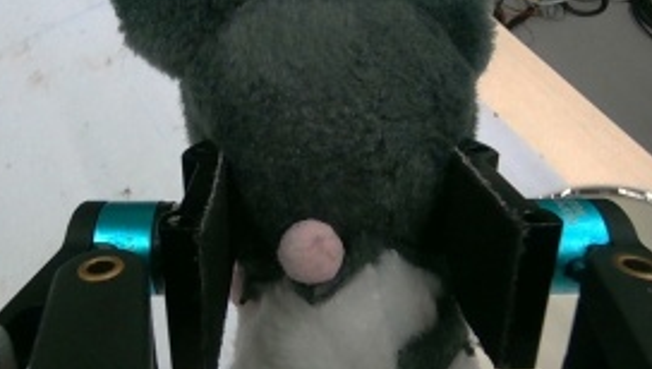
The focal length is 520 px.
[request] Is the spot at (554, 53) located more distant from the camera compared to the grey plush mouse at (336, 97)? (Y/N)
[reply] Y
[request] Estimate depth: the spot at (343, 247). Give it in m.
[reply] 0.075 m from the camera.
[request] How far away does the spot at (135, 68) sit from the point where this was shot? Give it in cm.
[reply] Somewhere near 37.8 cm.
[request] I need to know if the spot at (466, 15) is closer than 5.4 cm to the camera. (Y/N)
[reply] N
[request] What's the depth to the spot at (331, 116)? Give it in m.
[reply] About 0.073 m from the camera.
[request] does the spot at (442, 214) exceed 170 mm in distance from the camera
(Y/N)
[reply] N
